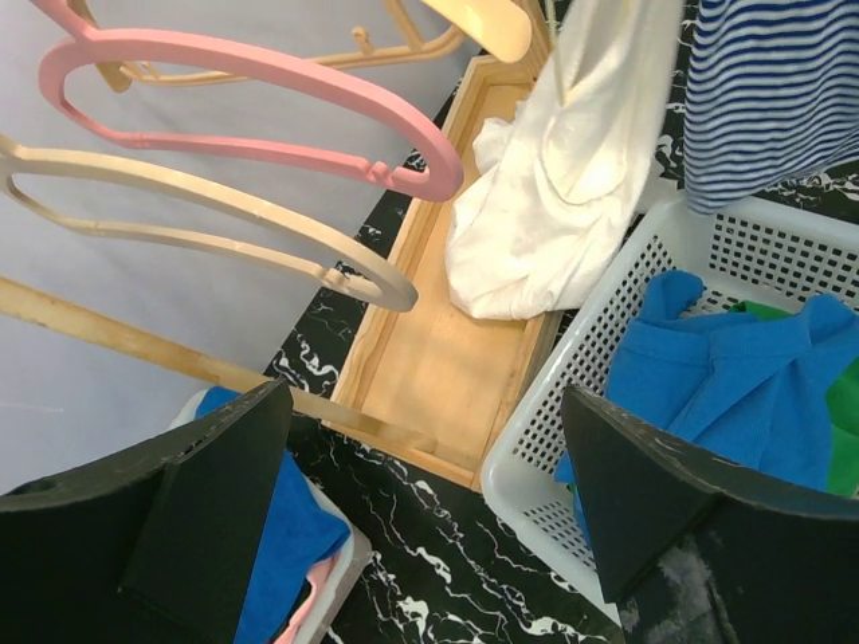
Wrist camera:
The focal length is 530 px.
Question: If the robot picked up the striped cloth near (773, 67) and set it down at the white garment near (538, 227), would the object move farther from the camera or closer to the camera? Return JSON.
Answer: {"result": "farther"}

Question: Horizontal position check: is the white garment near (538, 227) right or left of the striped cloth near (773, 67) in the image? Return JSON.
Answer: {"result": "left"}

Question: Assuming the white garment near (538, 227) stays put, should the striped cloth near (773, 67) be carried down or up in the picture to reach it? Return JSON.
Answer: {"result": "down"}

